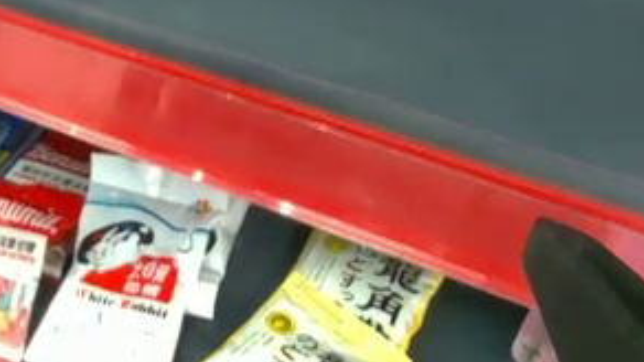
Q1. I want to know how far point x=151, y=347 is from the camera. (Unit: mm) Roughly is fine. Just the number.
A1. 631

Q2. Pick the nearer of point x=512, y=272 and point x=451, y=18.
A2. point x=512, y=272

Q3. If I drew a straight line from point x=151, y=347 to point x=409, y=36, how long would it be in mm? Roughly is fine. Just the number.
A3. 448

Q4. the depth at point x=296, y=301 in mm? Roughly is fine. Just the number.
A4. 681

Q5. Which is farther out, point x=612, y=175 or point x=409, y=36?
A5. point x=409, y=36

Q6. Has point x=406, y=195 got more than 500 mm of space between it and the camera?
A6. no

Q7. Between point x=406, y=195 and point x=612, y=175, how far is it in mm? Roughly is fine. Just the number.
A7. 59

